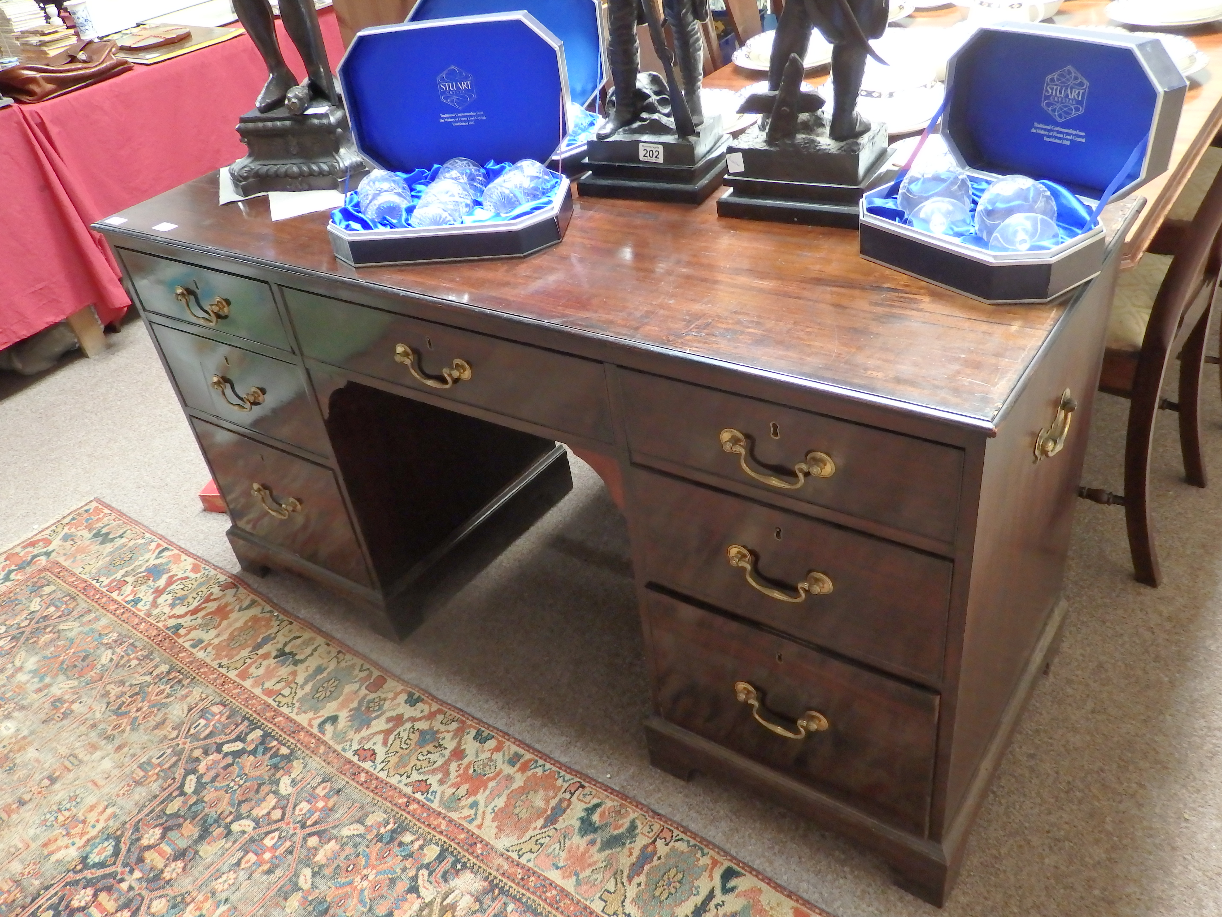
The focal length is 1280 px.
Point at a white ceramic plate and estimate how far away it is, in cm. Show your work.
Position in the image: (1168, 42)
Opposite edges: (1083, 26), (1208, 61)
Size in the image = √((1208 − 1083)² + (61 − 26)²) = 130 px
True size ≈ 25.4 cm
Distance = focal length × true size / size in the image = 1280 × 25.4 / 130 = 250.1 cm
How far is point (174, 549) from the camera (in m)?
3.126
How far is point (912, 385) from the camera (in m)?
1.614
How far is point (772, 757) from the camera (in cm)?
216.0
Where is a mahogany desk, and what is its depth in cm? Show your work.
Position in the image: (712, 454)
Opposite edges: (97, 226), (1057, 600)
Size in the image = √((1057 − 97)² + (600 − 226)²) = 1030 px
True size ≈ 158.8 cm
Distance = focal length × true size / size in the image = 1280 × 158.8 / 1030 = 197.3 cm
